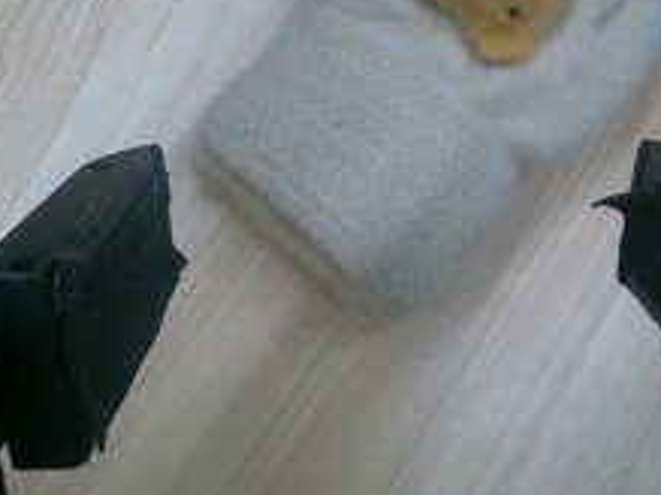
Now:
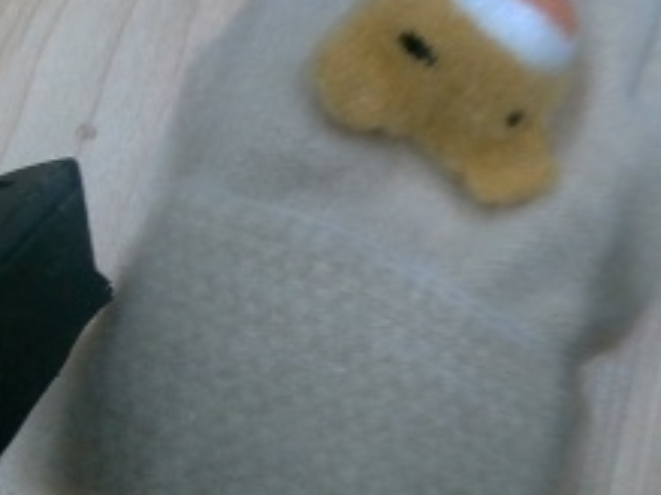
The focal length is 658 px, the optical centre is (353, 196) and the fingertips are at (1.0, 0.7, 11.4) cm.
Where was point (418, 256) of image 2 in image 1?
[439, 73]
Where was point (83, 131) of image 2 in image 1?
out of view
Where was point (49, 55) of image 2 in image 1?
out of view
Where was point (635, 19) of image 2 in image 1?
out of view
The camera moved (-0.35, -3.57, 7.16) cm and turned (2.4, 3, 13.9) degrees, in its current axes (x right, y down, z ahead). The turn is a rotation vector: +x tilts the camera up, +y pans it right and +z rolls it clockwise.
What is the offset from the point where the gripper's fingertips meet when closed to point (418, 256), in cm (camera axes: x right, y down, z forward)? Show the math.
Match in image 1: (439, 73)
Lens distortion: small
With the camera's turn undone = (439, 73) rotated by (-2.4, -3, -13.9) degrees = (376, 89)
Shift in y = 89 - 256 = -167 px
Pixels from centre = 89 - 196 = -107 px
Depth = (focal length * move down - pixels from centre * move ahead) / shift = (658 * (-3.57) - (-107) * 7.16) / (-167) = (-2349.06 - (-766.12)) / (-167) = -1582.94 / (-167) = 9.5 cm
Right of the camera = (x - centre x) * depth / focal length = (418 - 353) * 9.5 / 658 = 0.9 cm
Down from the camera = (y - centre y) * depth / focal length = (256 - 196) * 9.5 / 658 = 0.9 cm
From the fingertips = (right, down, depth) - fingertips = (0.9, 0.9, 9.5) - (1.0, 0.7, 11.4) = (-0.1, 0.2, -1.9) cm
Between the fingers? yes
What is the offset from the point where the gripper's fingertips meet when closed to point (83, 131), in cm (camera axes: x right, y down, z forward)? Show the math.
Match in image 1: out of view, so can't triangulate
Estimated depth: about 14.3 cm
Right of the camera = (x - centre x) * depth / focal length = (83 - 353) * 14.3 / 658 = -5.9 cm
Down from the camera = (y - centre y) * depth / focal length = (131 - 196) * 14.3 / 658 = -1.4 cm
From the fingertips = (right, down, depth) - fingertips = (-5.9, -1.4, 14.3) - (1.0, 0.7, 11.4) = (-6.9, -2.1, 2.9) cm
Between the fingers? no
